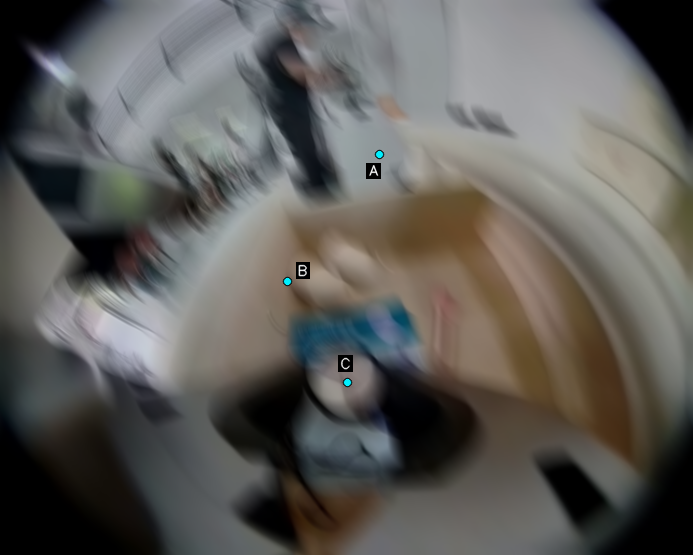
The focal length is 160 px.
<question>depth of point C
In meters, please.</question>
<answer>0.092 m</answer>
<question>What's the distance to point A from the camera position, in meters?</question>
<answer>0.671 m</answer>
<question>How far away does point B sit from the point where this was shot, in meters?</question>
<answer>0.157 m</answer>
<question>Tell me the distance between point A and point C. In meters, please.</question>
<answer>0.902 m</answer>
